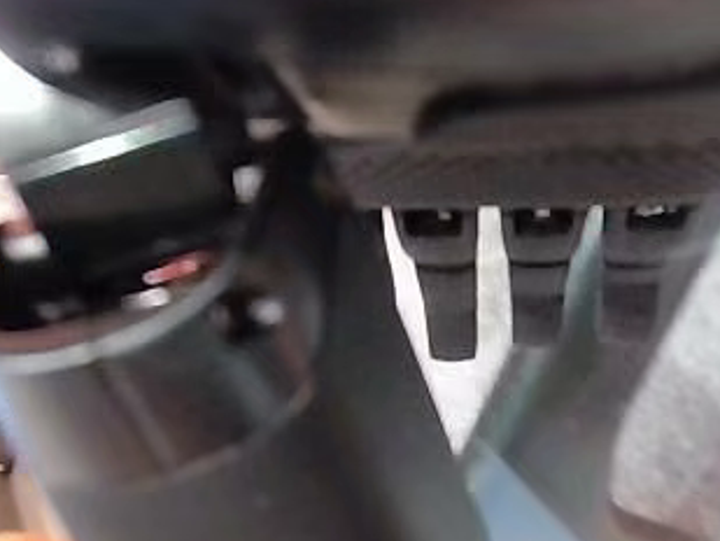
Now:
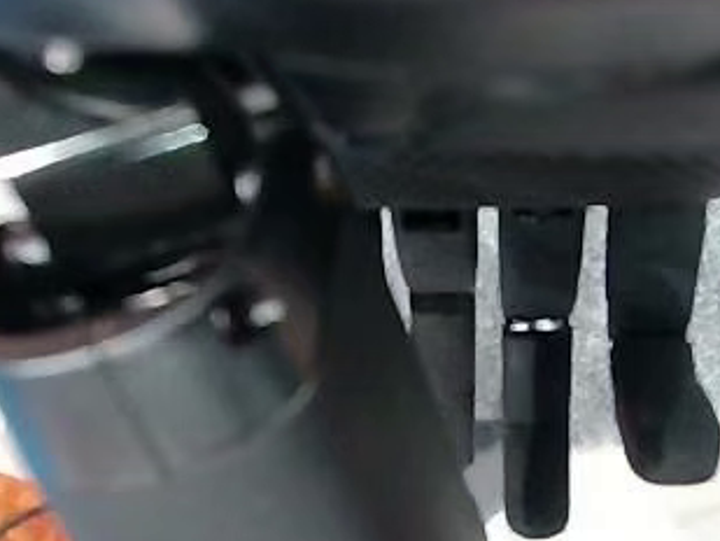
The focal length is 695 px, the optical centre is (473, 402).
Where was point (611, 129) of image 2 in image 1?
on the gripper
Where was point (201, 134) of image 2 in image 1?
moved
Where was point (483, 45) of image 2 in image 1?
on the gripper
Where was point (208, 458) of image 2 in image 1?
on the gripper
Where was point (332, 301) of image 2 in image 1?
on the gripper
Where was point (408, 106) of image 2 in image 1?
on the gripper
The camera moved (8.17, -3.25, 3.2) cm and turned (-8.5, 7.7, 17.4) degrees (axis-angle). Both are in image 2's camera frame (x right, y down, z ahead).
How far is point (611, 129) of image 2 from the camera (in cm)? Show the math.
Same point in image 1: it moves with the camera, so can't triangulate
Estimated depth ≈ 5.3 cm
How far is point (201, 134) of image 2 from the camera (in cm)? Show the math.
Same point in image 1: it moved, so can't triangulate
Estimated depth ≈ 4.7 cm
